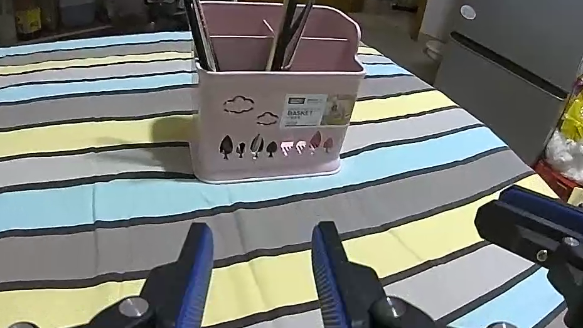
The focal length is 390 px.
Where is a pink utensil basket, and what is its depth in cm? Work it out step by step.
Position in the image: (263, 123)
Edge pixels: (195, 90), (356, 98)
Apparent span = sqrt((356 - 195)^2 + (98 - 90)^2) = 161 px
Physical span ≈ 13.9 cm
Depth = focal length * physical span / apparent span = 390 * 13.9 / 161 = 33.7 cm
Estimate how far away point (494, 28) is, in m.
1.070
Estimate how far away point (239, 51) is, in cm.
32.9
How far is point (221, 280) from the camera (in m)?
0.261
